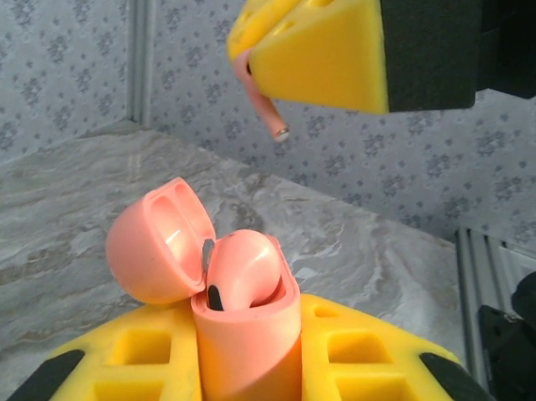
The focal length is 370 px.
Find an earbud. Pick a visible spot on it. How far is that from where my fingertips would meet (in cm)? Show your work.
Where the fingertips would meet: pixel (246, 312), depth: about 9.3 cm
Earbud: pixel (244, 269), depth: about 7.1 cm
Ahead = object depth - fingertip depth = 7.1 - 9.3 = -2.2 cm
Right of the fingertips: about -0.1 cm
Down from the fingertips: about -1.6 cm
Total distance = sqrt(ahead^2 + right^2 + down^2) = sqrt((-2.2)^2 + (-0.1)^2 + (-1.6)^2) = 2.7 cm
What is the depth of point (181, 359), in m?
0.06
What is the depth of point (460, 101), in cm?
8.9
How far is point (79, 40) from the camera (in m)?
0.69
